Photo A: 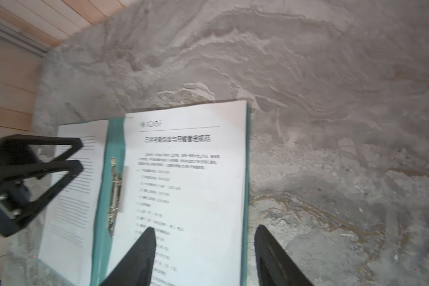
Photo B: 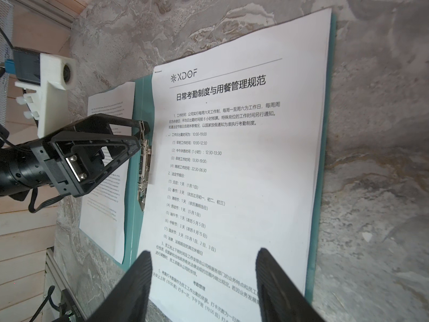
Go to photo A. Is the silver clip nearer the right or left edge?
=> left
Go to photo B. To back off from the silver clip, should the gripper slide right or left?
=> right
